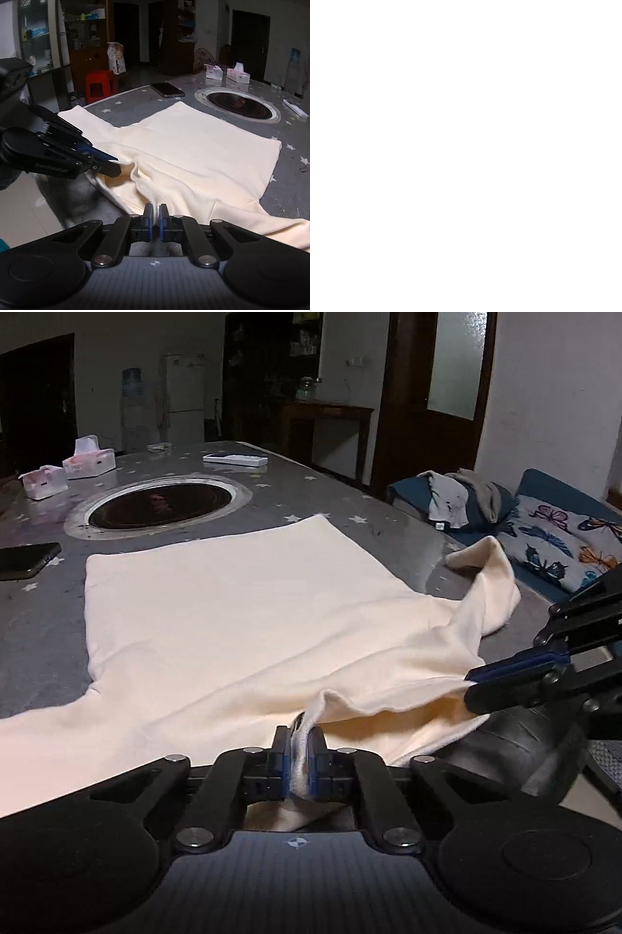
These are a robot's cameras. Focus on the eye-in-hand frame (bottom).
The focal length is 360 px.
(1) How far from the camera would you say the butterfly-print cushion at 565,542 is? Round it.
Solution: It's about 1.18 metres away.
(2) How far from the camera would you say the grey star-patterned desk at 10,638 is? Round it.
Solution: It's about 0.24 metres away.
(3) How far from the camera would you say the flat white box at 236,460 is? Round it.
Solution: It's about 0.73 metres away.
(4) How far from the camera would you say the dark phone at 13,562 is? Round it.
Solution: It's about 0.33 metres away.
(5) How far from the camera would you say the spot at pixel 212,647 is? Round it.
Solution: It's about 0.24 metres away.
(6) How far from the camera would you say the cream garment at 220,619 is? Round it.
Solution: It's about 0.27 metres away.
